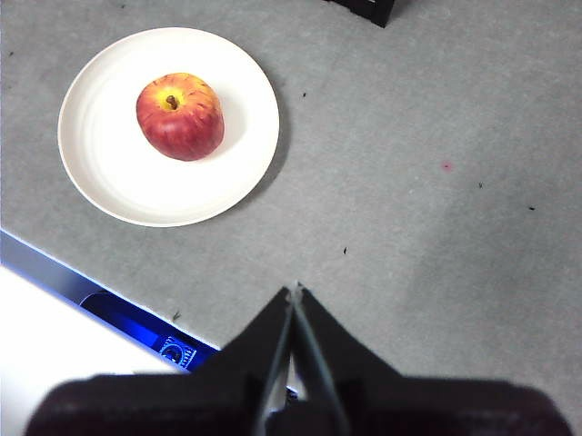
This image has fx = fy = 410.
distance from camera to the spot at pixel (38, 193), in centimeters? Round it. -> 38 centimeters
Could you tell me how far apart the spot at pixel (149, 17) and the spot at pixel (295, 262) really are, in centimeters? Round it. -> 30 centimeters
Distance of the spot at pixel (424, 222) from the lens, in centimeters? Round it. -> 39 centimeters
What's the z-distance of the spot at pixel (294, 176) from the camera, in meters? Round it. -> 0.40 meters
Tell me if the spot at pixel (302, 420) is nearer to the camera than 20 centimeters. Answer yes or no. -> yes
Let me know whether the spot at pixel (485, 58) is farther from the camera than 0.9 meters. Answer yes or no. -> no
